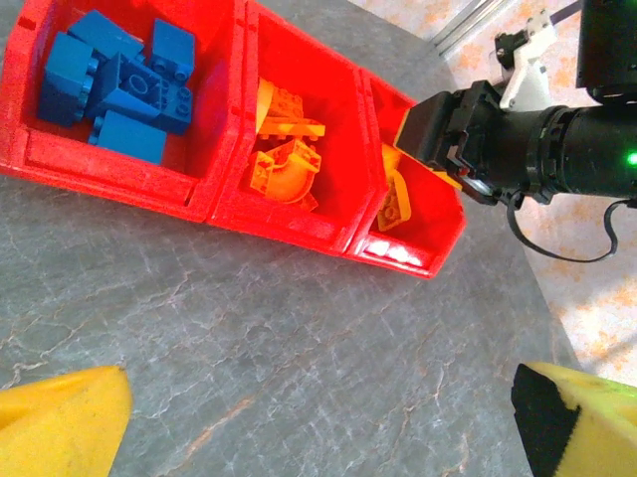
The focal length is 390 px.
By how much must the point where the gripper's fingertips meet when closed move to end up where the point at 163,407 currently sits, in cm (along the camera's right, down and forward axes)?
(-9.1, 6.7, 14.0)

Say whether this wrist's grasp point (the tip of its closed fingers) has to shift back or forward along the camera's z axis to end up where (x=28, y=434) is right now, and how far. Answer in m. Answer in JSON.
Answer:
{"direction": "back", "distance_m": 0.028}

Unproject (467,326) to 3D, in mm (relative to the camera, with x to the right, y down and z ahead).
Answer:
(179, 101, 453)

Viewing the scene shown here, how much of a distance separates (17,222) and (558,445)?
27.1 cm

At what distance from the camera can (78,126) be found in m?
0.264

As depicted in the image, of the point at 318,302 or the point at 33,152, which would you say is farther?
the point at 318,302

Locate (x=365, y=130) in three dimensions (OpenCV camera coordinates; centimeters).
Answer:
(4.5, -9.4, 33.7)

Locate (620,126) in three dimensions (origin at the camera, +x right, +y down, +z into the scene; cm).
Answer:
(17.5, -6.4, 22.0)

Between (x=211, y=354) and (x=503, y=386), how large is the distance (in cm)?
35.7

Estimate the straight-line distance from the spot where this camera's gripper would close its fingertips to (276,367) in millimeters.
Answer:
205

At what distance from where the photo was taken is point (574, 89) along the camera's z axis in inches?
24.28

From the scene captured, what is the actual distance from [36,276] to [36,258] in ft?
0.036

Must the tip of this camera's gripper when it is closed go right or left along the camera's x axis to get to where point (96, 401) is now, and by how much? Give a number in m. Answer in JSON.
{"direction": "left", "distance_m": 0.048}

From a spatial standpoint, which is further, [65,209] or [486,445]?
[486,445]

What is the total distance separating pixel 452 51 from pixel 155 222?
72.4 cm

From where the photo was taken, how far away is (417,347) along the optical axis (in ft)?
1.275

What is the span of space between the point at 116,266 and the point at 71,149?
0.076 meters

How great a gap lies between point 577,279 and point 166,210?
64.1cm

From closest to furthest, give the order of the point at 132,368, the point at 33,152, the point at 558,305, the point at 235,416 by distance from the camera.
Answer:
1. the point at 33,152
2. the point at 132,368
3. the point at 235,416
4. the point at 558,305

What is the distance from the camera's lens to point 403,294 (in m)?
0.407

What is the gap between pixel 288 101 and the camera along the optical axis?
38.0cm

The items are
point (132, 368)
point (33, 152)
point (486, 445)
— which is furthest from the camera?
point (486, 445)

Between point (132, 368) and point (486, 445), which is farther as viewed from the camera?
point (486, 445)

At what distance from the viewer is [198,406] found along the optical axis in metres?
0.246

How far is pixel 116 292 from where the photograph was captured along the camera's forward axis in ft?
0.796

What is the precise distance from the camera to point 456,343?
429 mm

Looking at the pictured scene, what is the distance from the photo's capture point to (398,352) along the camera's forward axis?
0.370m
